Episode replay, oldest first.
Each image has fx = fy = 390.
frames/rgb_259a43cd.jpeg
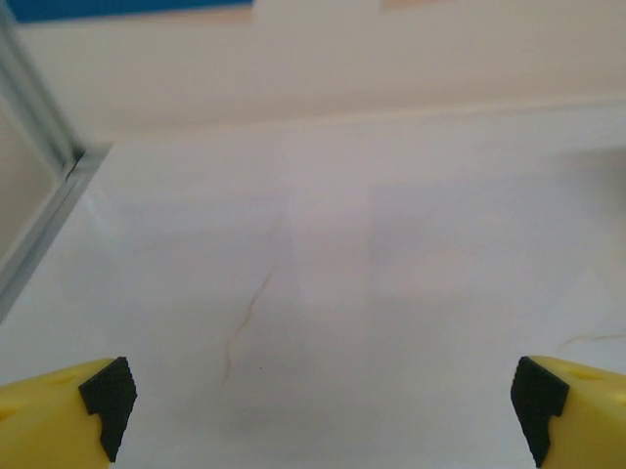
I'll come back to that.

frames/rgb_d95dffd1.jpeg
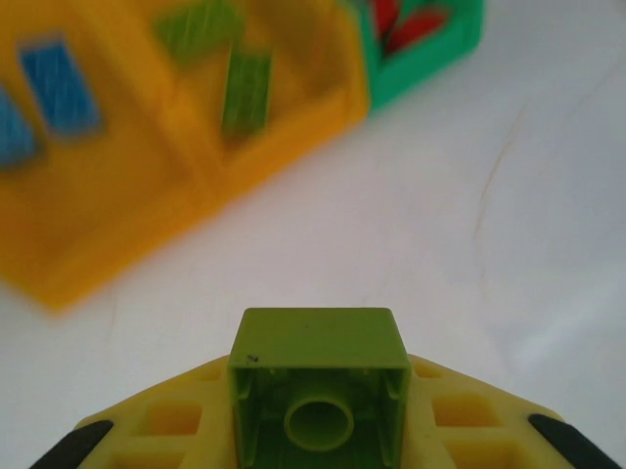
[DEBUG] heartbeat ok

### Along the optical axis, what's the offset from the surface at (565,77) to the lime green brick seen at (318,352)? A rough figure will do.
-29 centimeters

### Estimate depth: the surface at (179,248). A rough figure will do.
27 centimeters

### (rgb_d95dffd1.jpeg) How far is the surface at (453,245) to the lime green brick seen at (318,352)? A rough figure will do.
25 centimeters

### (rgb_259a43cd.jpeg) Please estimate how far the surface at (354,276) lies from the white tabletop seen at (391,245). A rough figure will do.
4 centimeters

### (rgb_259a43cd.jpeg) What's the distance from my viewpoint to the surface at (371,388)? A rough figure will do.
24 centimeters

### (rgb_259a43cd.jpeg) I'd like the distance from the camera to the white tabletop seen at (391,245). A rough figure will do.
32 centimeters

